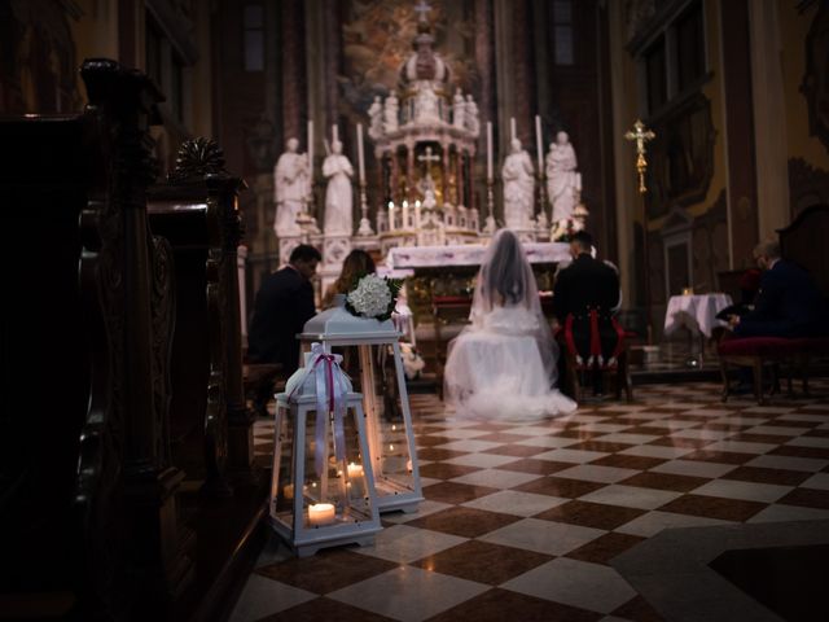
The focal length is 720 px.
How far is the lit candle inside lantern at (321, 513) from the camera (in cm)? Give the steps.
Opposite edges: (307, 513), (335, 513)
Real size ≈ 10.3 cm
Size in pixels = 335 − 307 = 28 px
Depth = focal length × real size ÷ size in pixels = 720 × 10.3 ÷ 28 = 264.9 cm
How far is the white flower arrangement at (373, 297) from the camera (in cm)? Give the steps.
Opposite edges: (345, 297), (395, 308)
Real size ≈ 21.1 cm
Size in pixels = √((395 − 345)² + (308 − 297)²) = 51 px
Depth = focal length × real size ÷ size in pixels = 720 × 21.1 ÷ 51 = 297.9 cm
